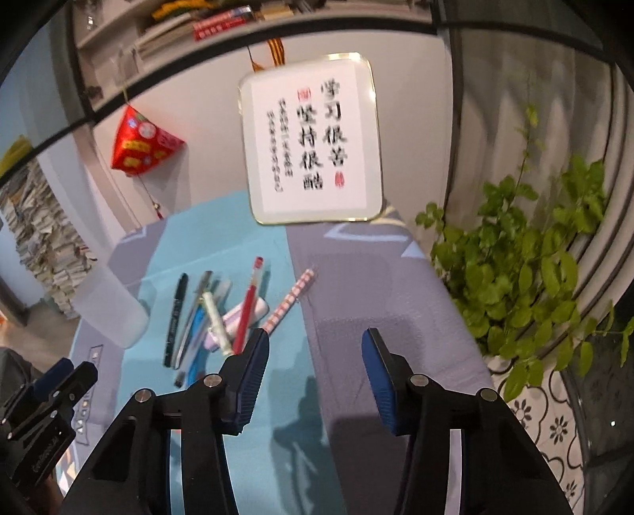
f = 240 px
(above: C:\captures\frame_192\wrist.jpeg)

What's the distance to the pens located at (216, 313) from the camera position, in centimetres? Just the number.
23.2
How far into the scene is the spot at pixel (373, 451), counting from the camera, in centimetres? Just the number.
14.5
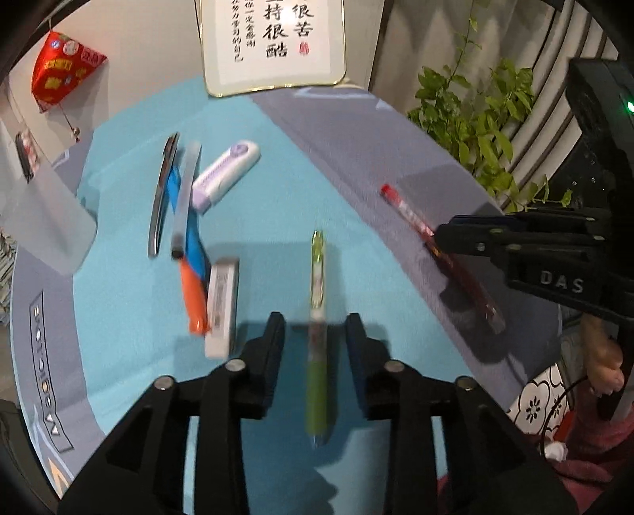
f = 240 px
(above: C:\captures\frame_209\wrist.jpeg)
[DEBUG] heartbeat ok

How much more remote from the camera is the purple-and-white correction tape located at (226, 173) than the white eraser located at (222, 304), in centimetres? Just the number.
4.0
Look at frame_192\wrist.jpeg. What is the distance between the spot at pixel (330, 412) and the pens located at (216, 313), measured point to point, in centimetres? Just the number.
14.6
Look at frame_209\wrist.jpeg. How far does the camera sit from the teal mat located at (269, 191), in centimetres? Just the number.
18.3
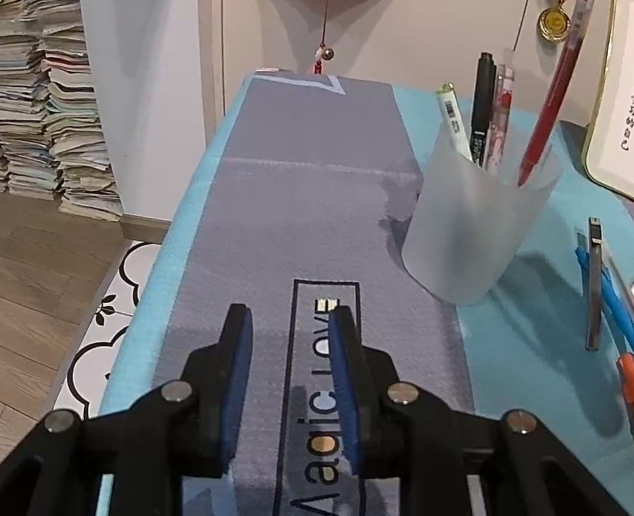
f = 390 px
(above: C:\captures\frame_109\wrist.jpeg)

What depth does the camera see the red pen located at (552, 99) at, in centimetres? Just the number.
15.8
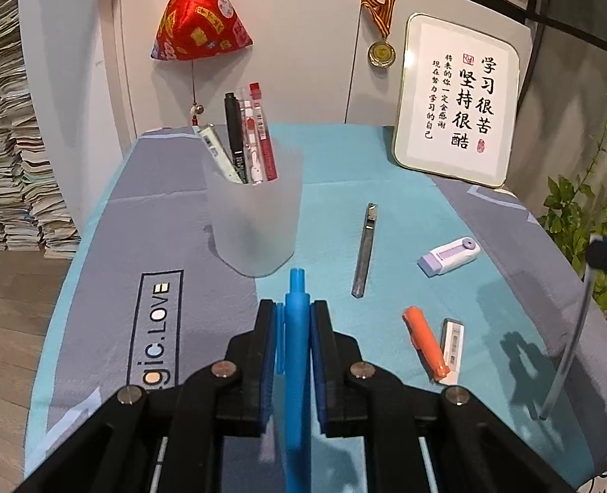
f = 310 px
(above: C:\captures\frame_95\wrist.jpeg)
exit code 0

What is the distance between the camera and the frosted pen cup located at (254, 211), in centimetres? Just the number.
20.9
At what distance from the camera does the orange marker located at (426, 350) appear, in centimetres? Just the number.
20.7
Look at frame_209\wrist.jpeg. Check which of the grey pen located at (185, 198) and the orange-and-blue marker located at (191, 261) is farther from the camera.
grey pen
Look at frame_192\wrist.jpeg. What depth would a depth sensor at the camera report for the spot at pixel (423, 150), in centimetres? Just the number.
63.9
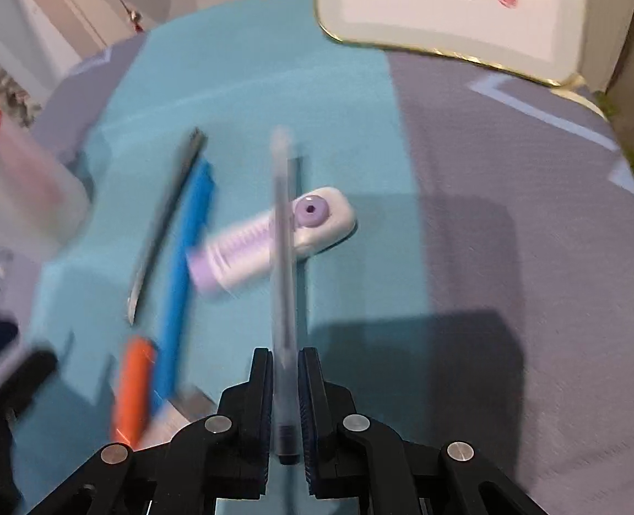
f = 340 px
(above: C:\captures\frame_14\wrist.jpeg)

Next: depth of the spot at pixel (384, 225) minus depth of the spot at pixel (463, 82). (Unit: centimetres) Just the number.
-2.8
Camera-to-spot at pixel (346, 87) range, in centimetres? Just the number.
19.6
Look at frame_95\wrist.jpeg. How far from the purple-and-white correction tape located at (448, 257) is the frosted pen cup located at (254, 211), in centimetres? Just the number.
18.9
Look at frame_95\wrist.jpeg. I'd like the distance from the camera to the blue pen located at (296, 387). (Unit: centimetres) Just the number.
10.8
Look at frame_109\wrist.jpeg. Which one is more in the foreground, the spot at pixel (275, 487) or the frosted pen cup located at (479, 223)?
spot at pixel (275, 487)
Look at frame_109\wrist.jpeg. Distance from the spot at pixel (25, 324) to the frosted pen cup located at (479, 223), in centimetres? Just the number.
91.4
